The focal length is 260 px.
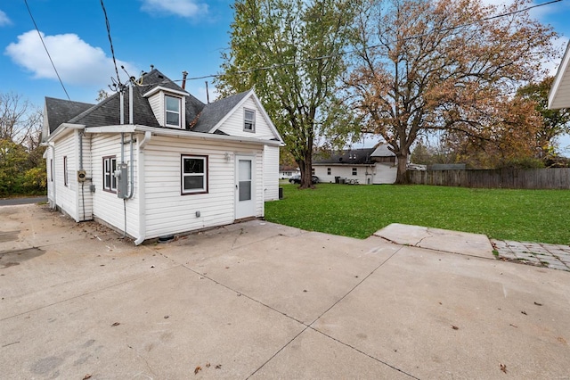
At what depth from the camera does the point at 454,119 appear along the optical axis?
66.4 feet

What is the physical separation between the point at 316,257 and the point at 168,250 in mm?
3126

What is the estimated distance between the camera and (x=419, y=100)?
22.0 m

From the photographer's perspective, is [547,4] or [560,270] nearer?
[560,270]

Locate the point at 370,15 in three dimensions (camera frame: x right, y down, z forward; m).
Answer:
(6.78, -13.89, 20.36)

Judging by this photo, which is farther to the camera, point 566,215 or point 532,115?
point 532,115

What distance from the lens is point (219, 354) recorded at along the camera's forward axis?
7.68 ft

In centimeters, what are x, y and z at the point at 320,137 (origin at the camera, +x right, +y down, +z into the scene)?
(276, -409, 2002)

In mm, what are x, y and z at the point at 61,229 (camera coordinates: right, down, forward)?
(-6338, 1121, 7223)

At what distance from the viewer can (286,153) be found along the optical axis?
20.2m

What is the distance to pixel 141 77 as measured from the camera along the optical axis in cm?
709

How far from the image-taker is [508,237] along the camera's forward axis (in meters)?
6.34

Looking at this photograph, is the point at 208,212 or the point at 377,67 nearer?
the point at 208,212

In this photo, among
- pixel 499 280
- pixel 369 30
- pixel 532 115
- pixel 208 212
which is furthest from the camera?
pixel 369 30

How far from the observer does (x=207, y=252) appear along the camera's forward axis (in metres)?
5.27

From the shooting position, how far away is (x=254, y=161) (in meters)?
8.21

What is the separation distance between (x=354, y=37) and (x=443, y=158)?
108 feet

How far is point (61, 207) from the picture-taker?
10039 millimetres

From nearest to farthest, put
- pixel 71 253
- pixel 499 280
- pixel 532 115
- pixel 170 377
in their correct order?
1. pixel 170 377
2. pixel 499 280
3. pixel 71 253
4. pixel 532 115

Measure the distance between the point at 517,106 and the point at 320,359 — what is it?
919 inches

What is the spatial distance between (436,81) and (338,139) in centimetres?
935

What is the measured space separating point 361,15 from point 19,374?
24.9 meters

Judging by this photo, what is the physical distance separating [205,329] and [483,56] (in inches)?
985
